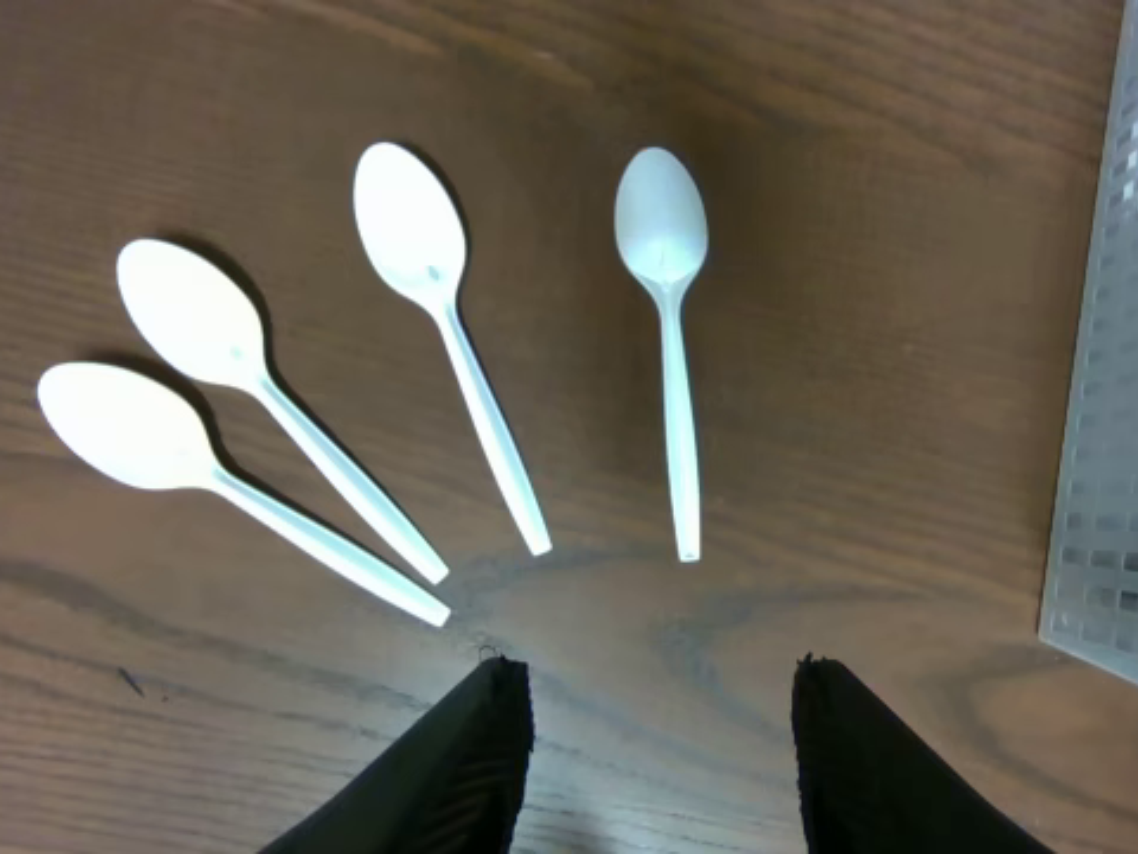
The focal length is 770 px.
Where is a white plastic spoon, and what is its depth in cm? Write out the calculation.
Position in the image: (190, 309)
Edge pixels: (125, 247), (446, 569)
Size in the image = √((446 − 125)² + (569 − 247)²) = 455 px
Real size ≈ 17.2 cm
Depth = focal length × real size / size in the image = 770 × 17.2 / 455 = 29.1 cm
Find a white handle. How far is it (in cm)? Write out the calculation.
Position in the image: (328, 546)
Edge pixels: (214, 479), (446, 618)
Size in the image = √((446 − 214)² + (618 − 479)²) = 270 px
Real size ≈ 10.2 cm
Depth = focal length × real size / size in the image = 770 × 10.2 / 270 = 29.1 cm
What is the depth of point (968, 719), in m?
0.31
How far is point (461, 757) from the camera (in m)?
0.07
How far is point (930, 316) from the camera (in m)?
0.32
